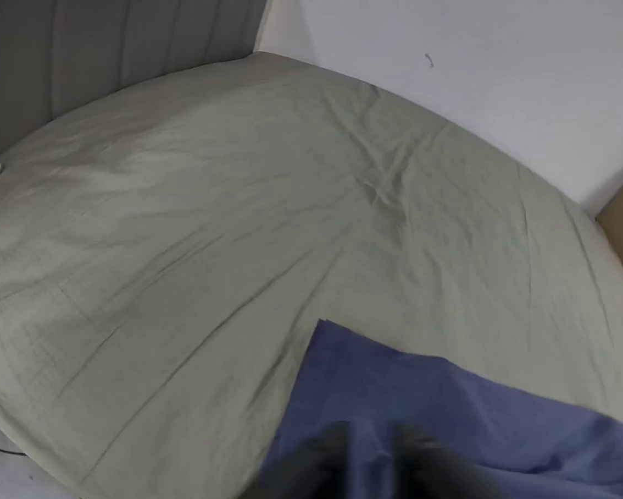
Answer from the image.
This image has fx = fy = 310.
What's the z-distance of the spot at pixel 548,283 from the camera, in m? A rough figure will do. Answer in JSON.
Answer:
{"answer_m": 0.40}
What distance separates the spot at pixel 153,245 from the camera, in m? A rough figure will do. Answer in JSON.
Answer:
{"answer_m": 0.26}
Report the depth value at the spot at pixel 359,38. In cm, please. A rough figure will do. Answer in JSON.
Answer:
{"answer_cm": 92}
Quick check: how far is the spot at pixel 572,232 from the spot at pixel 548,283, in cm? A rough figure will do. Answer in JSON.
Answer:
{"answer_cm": 41}
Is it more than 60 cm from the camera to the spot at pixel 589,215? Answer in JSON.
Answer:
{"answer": true}
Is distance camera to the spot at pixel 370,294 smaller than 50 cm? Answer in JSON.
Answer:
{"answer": true}
